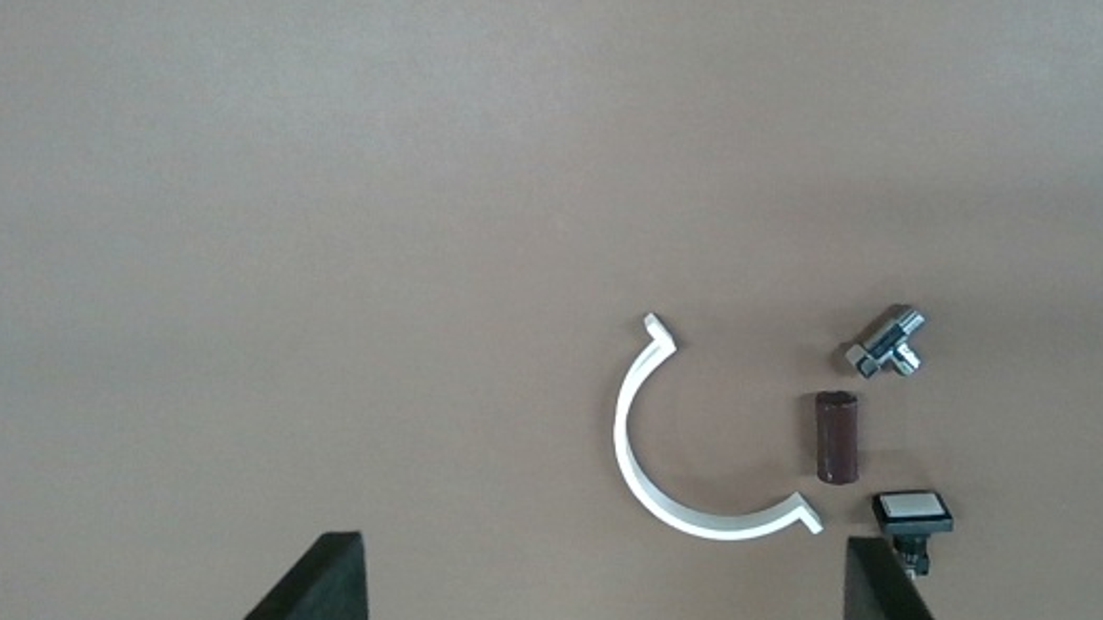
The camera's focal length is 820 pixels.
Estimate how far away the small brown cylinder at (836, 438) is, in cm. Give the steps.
Actual size ~ 6.6 cm
Endpoints: (835, 391), (838, 483)
Size in the image = sqrt((838 - 835)**2 + (483 - 391)**2) = 92 px
Distance = focal length * actual size / size in the image = 820 * 6.6 / 92 = 58.8 cm
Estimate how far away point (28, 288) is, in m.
0.583
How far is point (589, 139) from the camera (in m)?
0.561
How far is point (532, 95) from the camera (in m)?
0.555
